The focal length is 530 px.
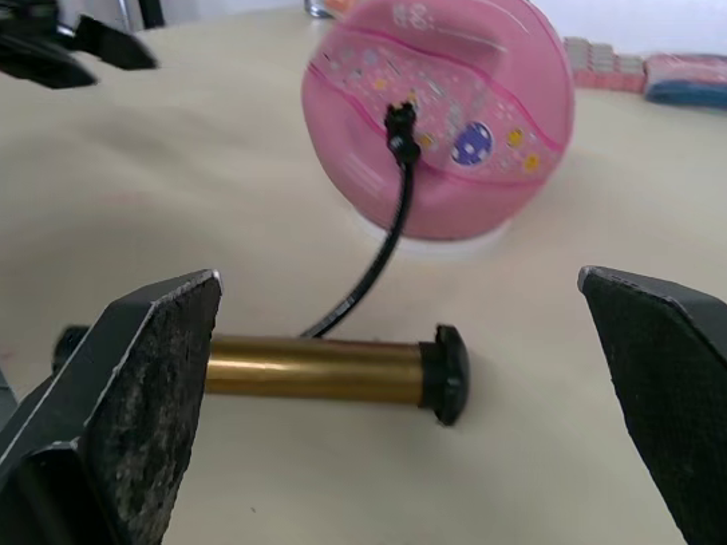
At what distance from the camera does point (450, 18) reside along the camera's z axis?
0.950 feet

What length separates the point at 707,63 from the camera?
0.573 m

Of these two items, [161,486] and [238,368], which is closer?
[161,486]

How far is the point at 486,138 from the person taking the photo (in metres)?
0.280

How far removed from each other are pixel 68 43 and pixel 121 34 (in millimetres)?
40

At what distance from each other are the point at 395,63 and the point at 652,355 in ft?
0.919

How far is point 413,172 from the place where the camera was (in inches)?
11.53

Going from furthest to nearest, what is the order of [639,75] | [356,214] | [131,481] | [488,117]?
[639,75], [356,214], [488,117], [131,481]

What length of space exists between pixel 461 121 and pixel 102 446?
263 mm

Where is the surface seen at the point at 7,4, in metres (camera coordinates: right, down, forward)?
(-0.233, -0.175, 0.326)

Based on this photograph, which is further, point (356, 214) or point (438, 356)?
point (356, 214)

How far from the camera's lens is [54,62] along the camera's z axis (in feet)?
1.115

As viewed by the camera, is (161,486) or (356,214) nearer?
(161,486)

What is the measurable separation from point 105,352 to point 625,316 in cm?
8.0

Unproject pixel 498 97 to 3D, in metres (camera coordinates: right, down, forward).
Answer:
(0.072, -0.093, 0.276)

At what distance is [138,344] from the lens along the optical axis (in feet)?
0.218

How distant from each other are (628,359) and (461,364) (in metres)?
0.153

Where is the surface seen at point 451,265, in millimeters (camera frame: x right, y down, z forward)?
(58, -5, 348)

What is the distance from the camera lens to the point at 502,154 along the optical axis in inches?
11.17

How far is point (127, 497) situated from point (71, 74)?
37.0 centimetres

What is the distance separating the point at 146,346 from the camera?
0.069m

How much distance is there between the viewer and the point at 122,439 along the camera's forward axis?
0.062 meters

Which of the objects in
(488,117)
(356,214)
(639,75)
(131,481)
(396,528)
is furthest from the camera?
(639,75)
